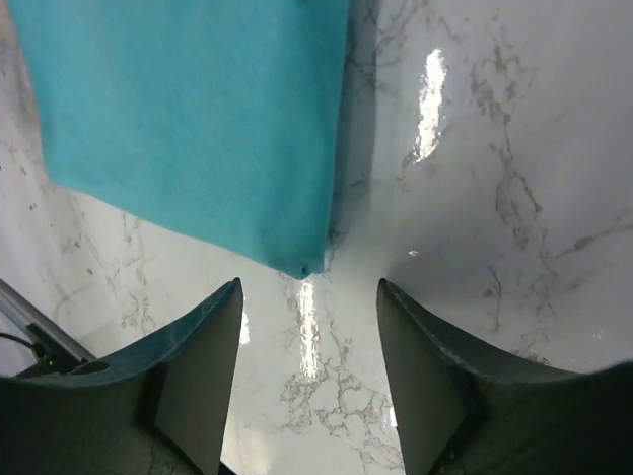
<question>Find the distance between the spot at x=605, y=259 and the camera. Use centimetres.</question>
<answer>The spot at x=605, y=259 lies at roughly 10.3 centimetres from the camera.</answer>
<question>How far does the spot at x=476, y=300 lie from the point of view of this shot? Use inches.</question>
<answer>Seen from the camera, the spot at x=476, y=300 lies at a depth of 5.1 inches.</answer>
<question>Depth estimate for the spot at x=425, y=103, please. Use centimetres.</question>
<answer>Along the camera's viewing axis, the spot at x=425, y=103 is 11.5 centimetres out.</answer>
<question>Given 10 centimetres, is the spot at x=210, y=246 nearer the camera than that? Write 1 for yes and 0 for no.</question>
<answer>0</answer>
